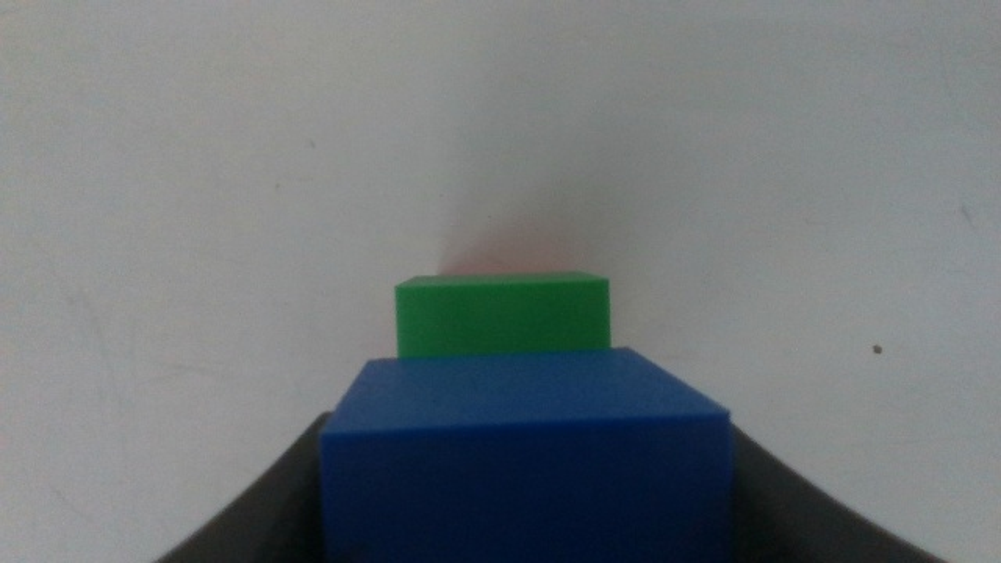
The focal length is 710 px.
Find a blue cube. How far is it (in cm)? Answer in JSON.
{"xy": [548, 459], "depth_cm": 10.3}
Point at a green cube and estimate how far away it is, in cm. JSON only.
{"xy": [516, 311], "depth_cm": 20.8}
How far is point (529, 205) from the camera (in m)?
0.260
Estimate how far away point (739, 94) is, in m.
0.261
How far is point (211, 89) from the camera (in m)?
0.257
